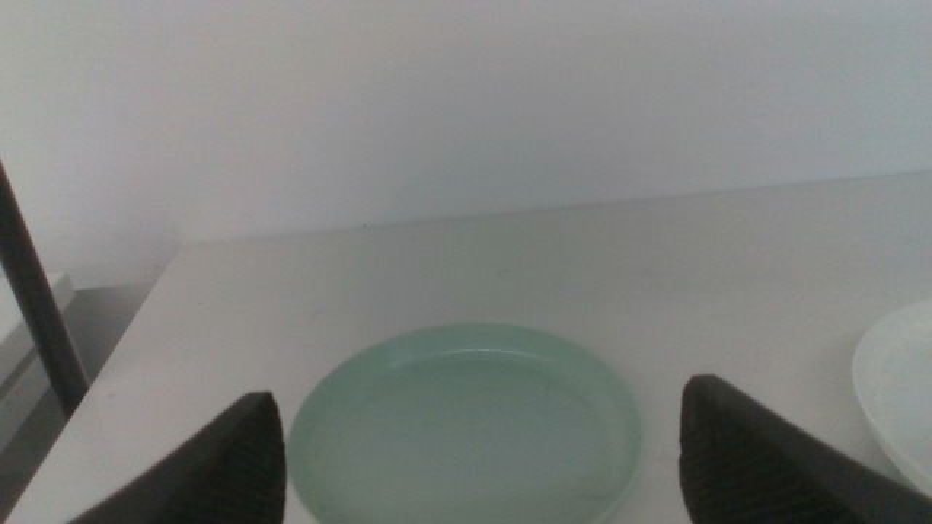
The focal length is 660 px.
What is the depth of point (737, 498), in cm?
9.7
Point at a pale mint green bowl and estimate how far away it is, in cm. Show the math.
Position in the image: (468, 427)
Opposite edges: (294, 423), (638, 423)
Size in the image = 638 - 294 = 344 px
Physical size ≈ 18.5 cm
Depth = focal length × physical size / size in the image = 660 × 18.5 / 344 = 35.5 cm
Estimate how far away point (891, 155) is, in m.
0.67
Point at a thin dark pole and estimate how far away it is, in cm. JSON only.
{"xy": [18, 249], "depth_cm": 39.1}
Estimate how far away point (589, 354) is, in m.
0.41
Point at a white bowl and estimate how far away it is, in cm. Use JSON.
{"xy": [894, 348], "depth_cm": 41.5}
